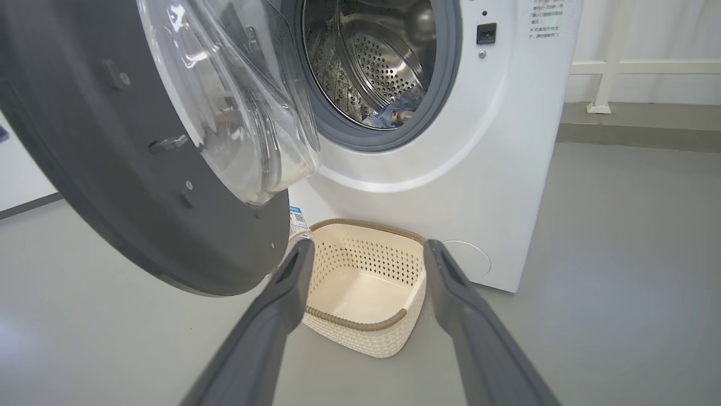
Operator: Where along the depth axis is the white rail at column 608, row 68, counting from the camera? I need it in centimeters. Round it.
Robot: 79 centimeters
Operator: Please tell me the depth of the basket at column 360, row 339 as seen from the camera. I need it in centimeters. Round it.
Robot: 39 centimeters
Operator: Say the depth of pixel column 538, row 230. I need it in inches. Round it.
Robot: 24 inches
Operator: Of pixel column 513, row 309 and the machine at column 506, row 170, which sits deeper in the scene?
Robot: Pixel column 513, row 309
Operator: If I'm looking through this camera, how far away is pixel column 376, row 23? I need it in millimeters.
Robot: 645 millimeters
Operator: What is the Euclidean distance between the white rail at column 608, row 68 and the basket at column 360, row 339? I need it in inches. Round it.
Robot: 41 inches
